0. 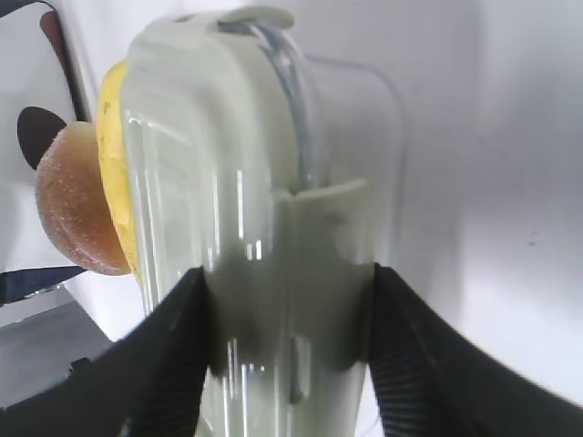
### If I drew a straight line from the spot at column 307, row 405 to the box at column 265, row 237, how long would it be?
The spot at column 307, row 405 and the box at column 265, row 237 are 0.039 metres apart.

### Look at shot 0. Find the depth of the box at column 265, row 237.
Relative to the camera, the box at column 265, row 237 sits at a depth of 0.088 metres.

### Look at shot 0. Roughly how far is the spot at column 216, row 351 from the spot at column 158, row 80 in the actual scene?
The real-world distance between the spot at column 216, row 351 and the spot at column 158, row 80 is approximately 0.070 metres.

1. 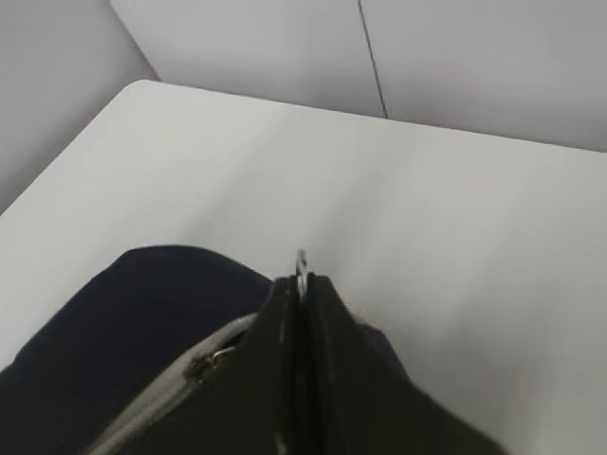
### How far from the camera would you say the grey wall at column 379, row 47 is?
The grey wall at column 379, row 47 has a depth from the camera of 0.440 metres.

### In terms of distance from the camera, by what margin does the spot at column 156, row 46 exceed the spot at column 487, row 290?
From the viewpoint, the spot at column 156, row 46 is farther than the spot at column 487, row 290 by approximately 0.340 metres.

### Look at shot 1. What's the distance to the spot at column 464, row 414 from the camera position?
The range from the camera to the spot at column 464, row 414 is 0.297 metres.

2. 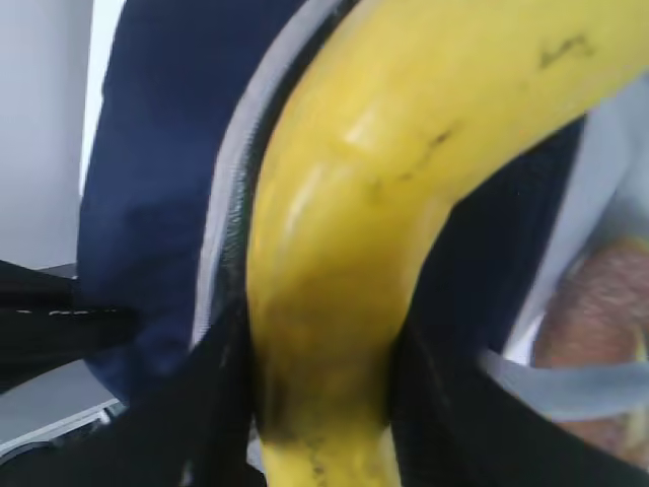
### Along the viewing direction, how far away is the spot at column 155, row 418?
The spot at column 155, row 418 is at a depth of 0.071 metres.

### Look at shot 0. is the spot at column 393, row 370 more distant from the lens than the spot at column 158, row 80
no

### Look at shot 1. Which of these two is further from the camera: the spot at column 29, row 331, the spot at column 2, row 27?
As for the spot at column 29, row 331 and the spot at column 2, row 27, the farther away is the spot at column 2, row 27.

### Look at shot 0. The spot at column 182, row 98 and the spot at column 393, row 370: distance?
Taking depth into account, the spot at column 182, row 98 and the spot at column 393, row 370 are 0.074 metres apart.

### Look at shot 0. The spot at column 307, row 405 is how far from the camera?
The spot at column 307, row 405 lies at roughly 0.098 metres from the camera.

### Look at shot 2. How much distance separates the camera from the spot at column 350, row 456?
In camera coordinates, the spot at column 350, row 456 has a depth of 0.097 metres.

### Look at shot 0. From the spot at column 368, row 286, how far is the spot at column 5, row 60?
Taking depth into account, the spot at column 368, row 286 and the spot at column 5, row 60 are 0.365 metres apart.

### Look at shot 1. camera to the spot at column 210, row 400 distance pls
The camera is separated from the spot at column 210, row 400 by 0.068 metres.

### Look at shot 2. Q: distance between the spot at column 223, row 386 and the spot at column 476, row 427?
The estimated distance from the spot at column 476, row 427 to the spot at column 223, row 386 is 0.039 metres.

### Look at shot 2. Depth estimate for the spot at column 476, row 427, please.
From the lens, the spot at column 476, row 427 is about 0.068 metres away.

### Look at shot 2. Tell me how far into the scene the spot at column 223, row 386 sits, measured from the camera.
The camera depth at the spot at column 223, row 386 is 0.080 metres.

